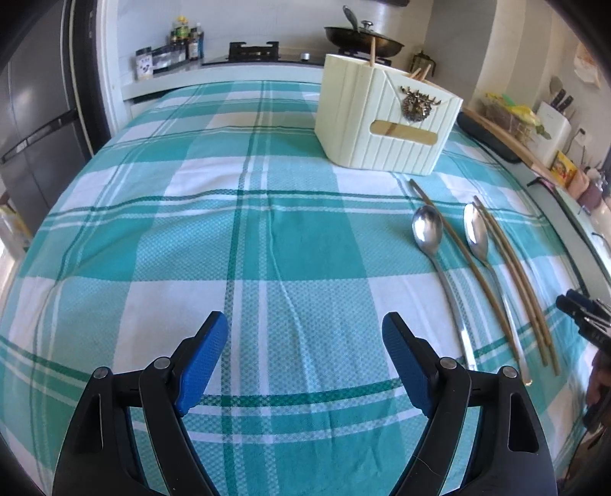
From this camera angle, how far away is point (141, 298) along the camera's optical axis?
0.435 ft

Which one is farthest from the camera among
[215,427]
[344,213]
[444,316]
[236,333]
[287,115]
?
[287,115]

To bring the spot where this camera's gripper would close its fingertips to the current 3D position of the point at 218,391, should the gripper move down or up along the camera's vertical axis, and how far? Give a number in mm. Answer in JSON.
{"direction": "down", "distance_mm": 41}

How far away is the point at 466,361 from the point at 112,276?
0.895 feet

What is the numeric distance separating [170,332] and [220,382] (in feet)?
0.15

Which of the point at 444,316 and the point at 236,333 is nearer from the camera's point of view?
the point at 236,333

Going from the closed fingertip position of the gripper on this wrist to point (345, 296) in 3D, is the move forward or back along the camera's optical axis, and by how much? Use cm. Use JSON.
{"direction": "forward", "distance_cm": 2.5}

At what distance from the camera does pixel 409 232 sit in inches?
8.03

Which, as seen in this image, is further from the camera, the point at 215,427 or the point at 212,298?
the point at 212,298

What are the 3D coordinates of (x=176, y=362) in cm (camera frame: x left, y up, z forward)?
(4.6, -4.0, 6.9)

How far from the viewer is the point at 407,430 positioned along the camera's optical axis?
9.9 cm

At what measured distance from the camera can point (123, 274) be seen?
14.0 cm

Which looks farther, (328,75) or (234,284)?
(328,75)

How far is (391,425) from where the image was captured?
10.2cm

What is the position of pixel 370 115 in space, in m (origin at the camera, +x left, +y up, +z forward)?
(-0.069, 0.141, 0.205)

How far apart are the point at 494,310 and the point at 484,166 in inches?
15.36

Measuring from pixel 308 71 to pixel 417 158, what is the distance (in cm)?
47.4

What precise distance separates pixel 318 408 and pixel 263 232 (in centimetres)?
13.1

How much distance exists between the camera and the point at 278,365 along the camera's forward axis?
12.2cm

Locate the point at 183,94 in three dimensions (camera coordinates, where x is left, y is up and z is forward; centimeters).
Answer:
(30.3, 40.2, 44.2)

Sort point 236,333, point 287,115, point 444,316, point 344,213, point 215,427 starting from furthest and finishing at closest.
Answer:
1. point 287,115
2. point 344,213
3. point 444,316
4. point 236,333
5. point 215,427

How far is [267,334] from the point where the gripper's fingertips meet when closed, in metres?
0.03

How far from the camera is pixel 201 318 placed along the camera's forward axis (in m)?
0.13

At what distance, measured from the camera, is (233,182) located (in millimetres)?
218

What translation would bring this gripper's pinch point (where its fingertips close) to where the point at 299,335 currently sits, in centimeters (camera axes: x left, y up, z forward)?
(0.2, -1.5, 0.5)

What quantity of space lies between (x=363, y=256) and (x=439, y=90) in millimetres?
206

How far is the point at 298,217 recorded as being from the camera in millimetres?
198
